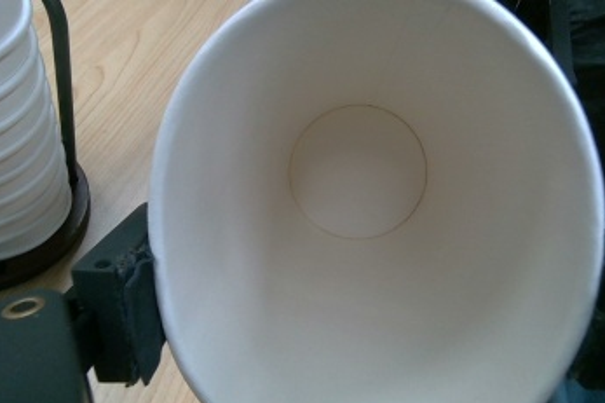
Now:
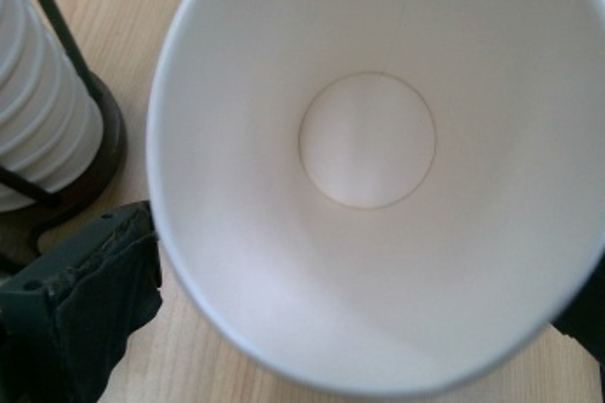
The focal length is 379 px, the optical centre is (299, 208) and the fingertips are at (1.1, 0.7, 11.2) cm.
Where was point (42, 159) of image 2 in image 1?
[7, 226]
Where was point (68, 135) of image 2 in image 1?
[40, 208]
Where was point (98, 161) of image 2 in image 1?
[55, 238]
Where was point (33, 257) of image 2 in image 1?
out of view
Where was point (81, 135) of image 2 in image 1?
[51, 210]
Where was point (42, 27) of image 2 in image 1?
[50, 101]
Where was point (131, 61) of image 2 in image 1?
[111, 157]
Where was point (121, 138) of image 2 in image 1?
[84, 221]
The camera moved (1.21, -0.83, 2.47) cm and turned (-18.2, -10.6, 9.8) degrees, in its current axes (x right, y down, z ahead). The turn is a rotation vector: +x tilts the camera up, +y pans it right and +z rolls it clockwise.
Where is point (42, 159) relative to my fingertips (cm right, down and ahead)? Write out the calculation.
Match in image 1: (7, 226)
Lens distortion: small
With the camera's turn undone = (7, 226) rotated by (18.2, 10.6, -9.8) degrees = (99, 148)
Parallax in x = 99 − 42 = 57 px
Pixels from centre = 99 − 299 = -200 px
Depth = (focal length × move right − pixels from centre × move ahead) ÷ parallax = (379 × 1.21 − (-200) × 2.47) ÷ 57 = (458.59 − (-494)) ÷ 57 = 952.59 ÷ 57 = 16.7 cm
Right of the camera ≈ -11.5 cm
Down from the camera ≈ -2.2 cm
Offset = (right, down, depth) − fingertips = (-11.5, -2.2, 16.7) − (1.1, 0.7, 11.2) = (-12.6, -2.9, 5.5) cm
Is that point where the fingertips would close? no
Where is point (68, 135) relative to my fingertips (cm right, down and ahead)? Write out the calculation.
Match in image 1: (40, 208)
Lens distortion: small
With the camera's turn undone = (40, 208) rotated by (18.2, 10.6, -9.8) degrees = (120, 127)
Parallax in x = 120 − 68 = 52 px
Pixels from centre = 120 − 299 = -179 px
Depth = (focal length × move right − pixels from centre × move ahead) ÷ parallax = (379 × 1.21 − (-179) × 2.47) ÷ 52 = (458.59 − (-442.13)) ÷ 52 = 900.72 ÷ 52 = 17.3 cm
Right of the camera ≈ -10.7 cm
Down from the camera ≈ -3.4 cm
Offset = (right, down, depth) − fingertips = (-10.7, -3.4, 17.3) − (1.1, 0.7, 11.2) = (-11.8, -4.1, 6.1) cm
Is that point where the fingertips would close? no
